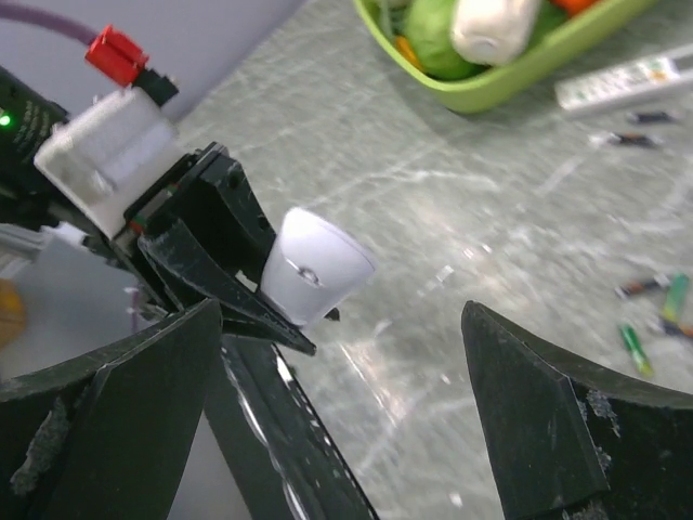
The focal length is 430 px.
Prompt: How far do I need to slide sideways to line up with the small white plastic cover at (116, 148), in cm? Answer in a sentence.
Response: With respect to the gripper tips, the lateral displacement of the small white plastic cover at (116, 148) is 9.6 centimetres left.

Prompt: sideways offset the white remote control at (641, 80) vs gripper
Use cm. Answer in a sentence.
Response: The lateral offset of the white remote control at (641, 80) from the gripper fingertips is 29.2 centimetres right.

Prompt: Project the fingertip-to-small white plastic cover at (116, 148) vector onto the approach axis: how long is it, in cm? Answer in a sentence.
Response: In the pointing direction, the distance still to close between the jaws and the small white plastic cover at (116, 148) is 6.7 centimetres.

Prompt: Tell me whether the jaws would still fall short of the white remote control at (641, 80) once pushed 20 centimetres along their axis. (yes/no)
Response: yes

